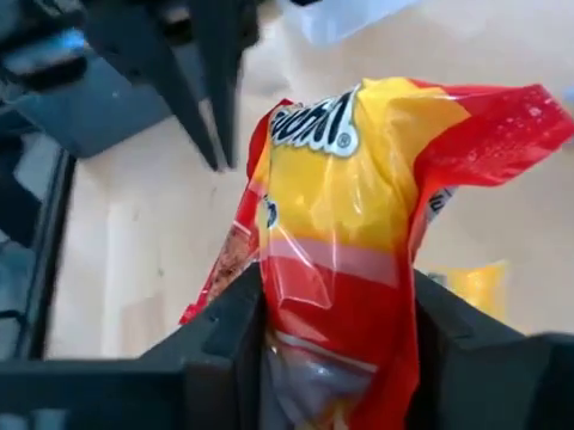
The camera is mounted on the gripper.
Depth comparison between point 133,189 and point 350,241: which is farther?
Answer:
point 133,189
What's the length of the vector from point 276,269 to the red-banded noodle packet at 353,227?
Answer:
1.8 centimeters
What depth does the camera see the red-banded noodle packet at 353,227 at?
Answer:
7.4 centimeters
Along the viewing direction, how far away is point 159,84?
Answer:
17.2 centimeters
